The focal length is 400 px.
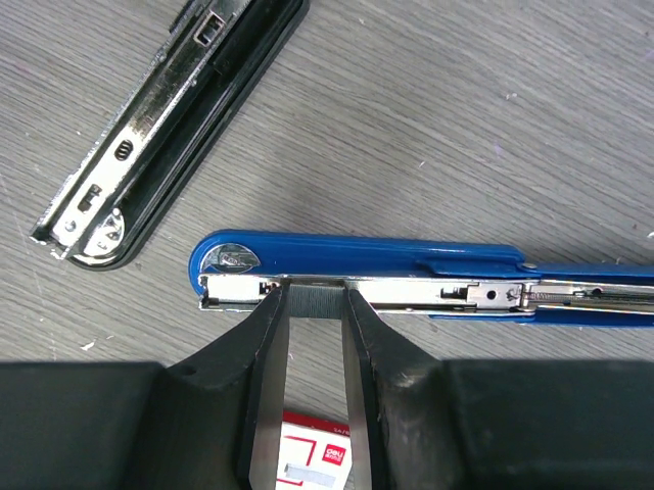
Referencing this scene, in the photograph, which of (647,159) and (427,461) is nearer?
(427,461)

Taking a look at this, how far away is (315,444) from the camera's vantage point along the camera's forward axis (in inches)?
7.65

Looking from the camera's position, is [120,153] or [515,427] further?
[120,153]

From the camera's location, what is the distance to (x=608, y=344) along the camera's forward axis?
0.644ft

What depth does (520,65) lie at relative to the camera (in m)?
0.173

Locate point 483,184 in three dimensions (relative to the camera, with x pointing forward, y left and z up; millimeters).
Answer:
(182, -74, 30)

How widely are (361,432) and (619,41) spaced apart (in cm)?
19.5

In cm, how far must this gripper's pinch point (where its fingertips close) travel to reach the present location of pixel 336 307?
0.9

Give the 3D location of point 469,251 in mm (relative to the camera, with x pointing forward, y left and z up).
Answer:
(182, -67, -1)

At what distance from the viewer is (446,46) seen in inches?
6.75

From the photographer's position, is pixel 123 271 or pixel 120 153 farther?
pixel 123 271

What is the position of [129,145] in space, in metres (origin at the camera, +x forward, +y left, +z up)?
(0.152, 0.074, 0.040)

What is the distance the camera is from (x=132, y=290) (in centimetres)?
19.3

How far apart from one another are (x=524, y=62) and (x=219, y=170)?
0.142 meters

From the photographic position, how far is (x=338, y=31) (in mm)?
171

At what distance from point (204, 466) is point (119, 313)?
0.163 metres

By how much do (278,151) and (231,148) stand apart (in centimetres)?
2.1

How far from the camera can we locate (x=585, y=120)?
17.7 cm

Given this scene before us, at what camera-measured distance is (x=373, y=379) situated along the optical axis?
69 mm

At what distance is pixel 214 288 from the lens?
0.523ft

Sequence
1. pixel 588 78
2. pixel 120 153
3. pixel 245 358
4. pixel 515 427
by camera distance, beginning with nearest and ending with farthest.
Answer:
1. pixel 515 427
2. pixel 245 358
3. pixel 120 153
4. pixel 588 78

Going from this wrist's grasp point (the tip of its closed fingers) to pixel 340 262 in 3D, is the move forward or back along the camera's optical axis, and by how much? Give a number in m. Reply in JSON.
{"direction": "forward", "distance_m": 0.034}

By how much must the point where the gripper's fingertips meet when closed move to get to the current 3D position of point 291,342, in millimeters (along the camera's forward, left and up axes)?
(48, 12, -28)

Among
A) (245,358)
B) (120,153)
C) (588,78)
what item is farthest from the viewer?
(588,78)

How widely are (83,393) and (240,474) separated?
0.164ft

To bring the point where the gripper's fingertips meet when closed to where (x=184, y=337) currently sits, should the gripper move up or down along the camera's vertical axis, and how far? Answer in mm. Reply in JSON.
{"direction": "down", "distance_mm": 26}

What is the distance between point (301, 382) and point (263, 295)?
0.064 m
